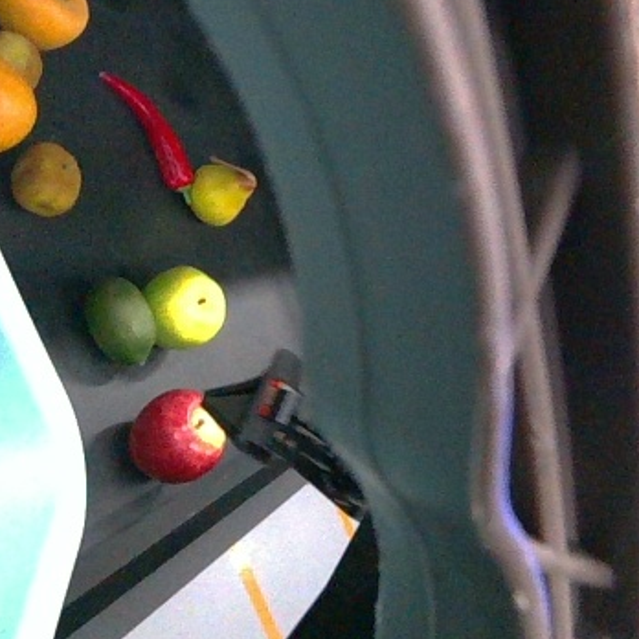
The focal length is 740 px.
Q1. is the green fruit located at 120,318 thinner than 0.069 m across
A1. Yes.

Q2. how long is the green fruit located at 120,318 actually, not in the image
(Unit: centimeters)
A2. 7.5

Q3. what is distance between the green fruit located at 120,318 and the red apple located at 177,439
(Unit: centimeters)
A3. 11.2

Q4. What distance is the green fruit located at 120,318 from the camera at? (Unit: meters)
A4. 0.612

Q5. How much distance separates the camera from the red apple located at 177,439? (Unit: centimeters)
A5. 59.6

